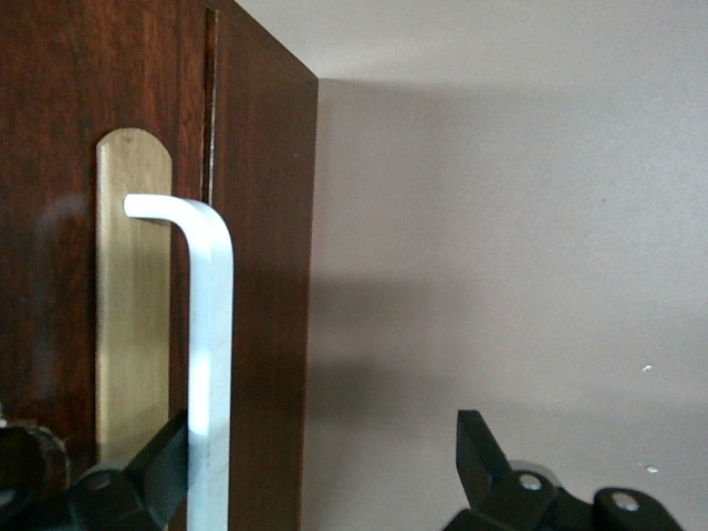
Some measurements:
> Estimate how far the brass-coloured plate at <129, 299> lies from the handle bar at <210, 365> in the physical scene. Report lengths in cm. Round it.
Looks like 4 cm.
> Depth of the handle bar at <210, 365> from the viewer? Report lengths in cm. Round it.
13 cm or so.
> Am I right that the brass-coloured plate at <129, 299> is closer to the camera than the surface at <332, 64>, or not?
yes
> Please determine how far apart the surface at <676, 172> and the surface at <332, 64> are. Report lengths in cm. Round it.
I'd say 20 cm.
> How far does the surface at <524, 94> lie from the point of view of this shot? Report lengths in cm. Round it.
It's 24 cm away.
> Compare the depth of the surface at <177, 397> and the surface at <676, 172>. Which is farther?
The surface at <676, 172>, by depth.
